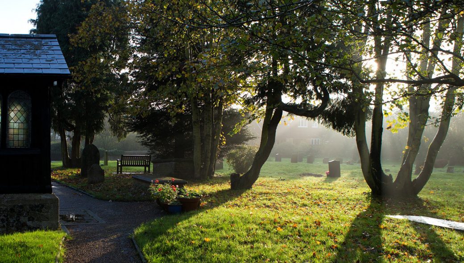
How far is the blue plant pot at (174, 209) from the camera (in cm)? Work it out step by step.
Edge pixels: (167, 209), (182, 209)
Real size ≈ 36.6 cm
Size in the image = 182 - 167 = 15 px
Focal length ≈ 370 px
Distance from the camera = focal length * real size / size in the image = 370 * 36.6 / 15 = 902.8 cm
